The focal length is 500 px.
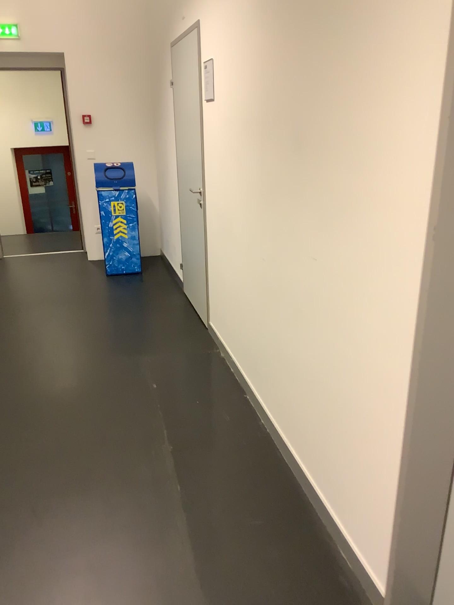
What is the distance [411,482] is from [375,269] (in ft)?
1.95

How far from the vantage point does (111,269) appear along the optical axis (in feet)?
16.1

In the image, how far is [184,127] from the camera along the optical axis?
3.74m

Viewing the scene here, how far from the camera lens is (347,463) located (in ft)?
5.57

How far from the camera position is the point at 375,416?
148 cm

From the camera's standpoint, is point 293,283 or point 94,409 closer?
point 293,283

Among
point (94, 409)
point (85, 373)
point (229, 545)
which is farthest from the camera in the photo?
point (85, 373)

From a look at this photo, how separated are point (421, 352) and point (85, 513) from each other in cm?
147

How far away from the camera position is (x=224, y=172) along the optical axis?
280 centimetres

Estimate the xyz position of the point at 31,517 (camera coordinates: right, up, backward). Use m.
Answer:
(-0.76, -0.87, -1.96)

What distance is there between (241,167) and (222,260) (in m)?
0.70

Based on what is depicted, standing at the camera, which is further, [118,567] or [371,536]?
[118,567]

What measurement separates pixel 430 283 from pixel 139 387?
2.08 m

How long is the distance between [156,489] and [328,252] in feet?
4.04

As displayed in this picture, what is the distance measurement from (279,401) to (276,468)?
29 centimetres

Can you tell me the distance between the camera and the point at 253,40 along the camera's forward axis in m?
2.16

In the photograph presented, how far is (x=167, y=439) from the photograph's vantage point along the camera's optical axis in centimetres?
244

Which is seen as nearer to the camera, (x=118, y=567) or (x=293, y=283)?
(x=118, y=567)

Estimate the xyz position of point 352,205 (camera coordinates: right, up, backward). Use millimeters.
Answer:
(375, 268, -1486)

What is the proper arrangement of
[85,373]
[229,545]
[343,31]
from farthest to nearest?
[85,373] → [229,545] → [343,31]

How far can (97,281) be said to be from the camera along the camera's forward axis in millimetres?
4895

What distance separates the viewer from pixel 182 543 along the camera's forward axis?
1.83 meters

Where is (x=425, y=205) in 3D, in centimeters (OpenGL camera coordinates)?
(46, 21, -115)
